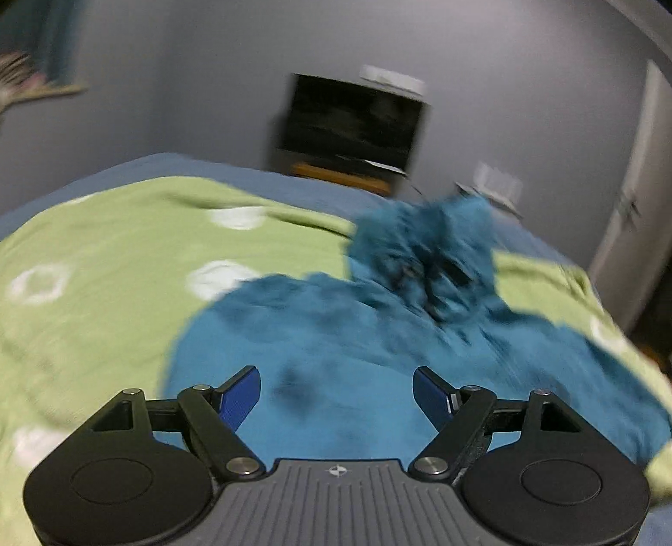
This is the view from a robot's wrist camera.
Depth estimate for point <597, 332>, please. Round it. -> The camera is 54cm from point <597, 332>.
Need to know the nearer one: point <432, 293> or point <287, 529>. -> point <287, 529>
Estimate the camera's range to point <599, 188>. Round it. -> Its depth is about 167cm.
